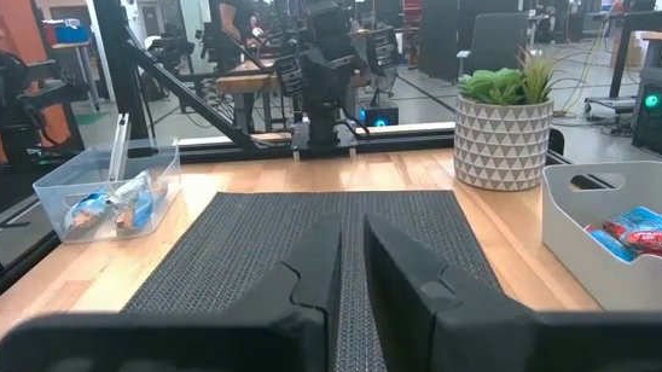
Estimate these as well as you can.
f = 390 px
What's the left-right separation from the fingertips to the pale grey opaque bin at x=652, y=283?
=> Right 22.6 cm.
Camera distance of the pale grey opaque bin at x=652, y=283?
=> ~27.5 cm.
What's the gripper-frame vertical offset between the gripper's line and the pale grey opaque bin at x=652, y=283?
=> Down 11.7 cm.
